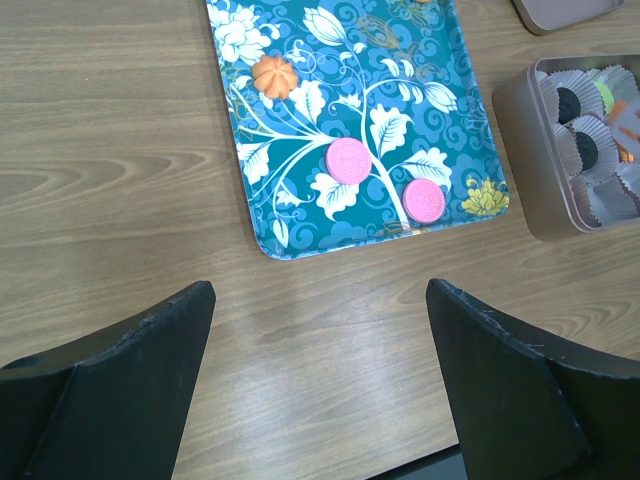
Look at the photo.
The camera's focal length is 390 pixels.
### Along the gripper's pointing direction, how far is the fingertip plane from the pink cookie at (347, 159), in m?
0.209 m

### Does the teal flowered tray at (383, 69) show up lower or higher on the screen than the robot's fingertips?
Higher

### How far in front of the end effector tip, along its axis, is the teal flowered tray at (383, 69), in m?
0.307 m

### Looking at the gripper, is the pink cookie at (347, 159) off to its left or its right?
Right

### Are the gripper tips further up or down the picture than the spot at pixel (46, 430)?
Up

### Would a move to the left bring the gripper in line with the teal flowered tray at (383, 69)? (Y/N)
N

